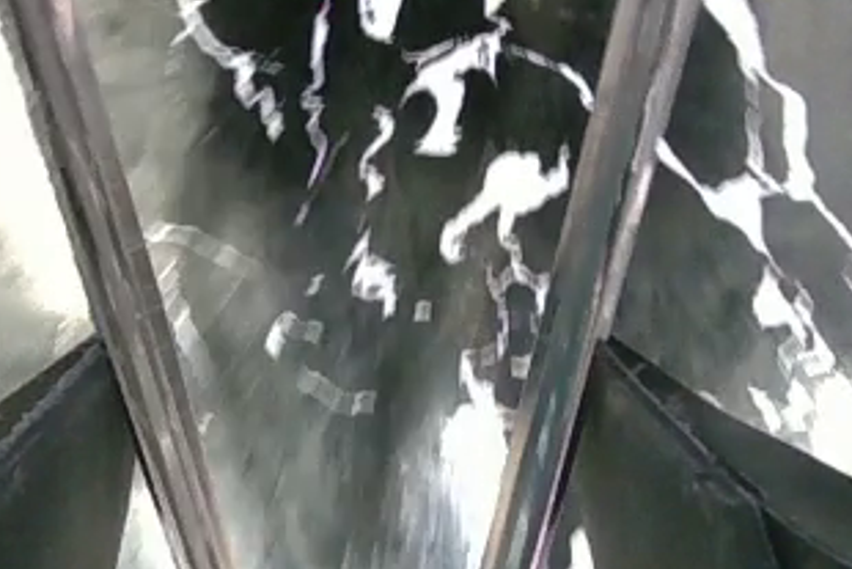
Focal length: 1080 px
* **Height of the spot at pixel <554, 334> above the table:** 0cm.
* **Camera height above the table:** 14cm.
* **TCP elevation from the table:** 2cm.
